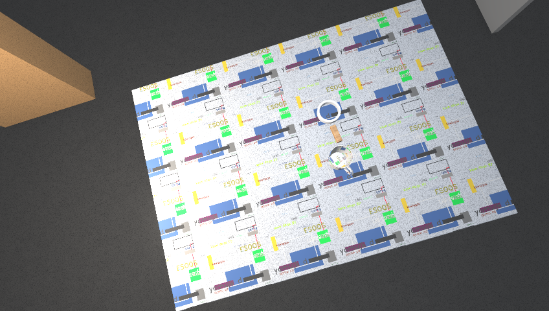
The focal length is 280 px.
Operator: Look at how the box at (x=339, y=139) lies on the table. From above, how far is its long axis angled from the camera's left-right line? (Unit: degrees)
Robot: 68
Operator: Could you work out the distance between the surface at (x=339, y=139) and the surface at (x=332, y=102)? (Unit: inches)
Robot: 6.2
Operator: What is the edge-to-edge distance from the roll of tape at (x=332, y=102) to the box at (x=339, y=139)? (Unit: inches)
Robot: 0.5
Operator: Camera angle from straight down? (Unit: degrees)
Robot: 11
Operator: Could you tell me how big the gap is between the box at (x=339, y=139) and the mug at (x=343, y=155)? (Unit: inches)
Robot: 1.3
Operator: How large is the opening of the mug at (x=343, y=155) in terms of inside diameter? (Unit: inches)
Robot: 3.1
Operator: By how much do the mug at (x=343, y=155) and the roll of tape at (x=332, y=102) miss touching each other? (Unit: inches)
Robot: 4.6
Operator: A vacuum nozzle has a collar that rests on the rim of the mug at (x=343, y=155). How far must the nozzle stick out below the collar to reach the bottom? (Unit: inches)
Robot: 3.7
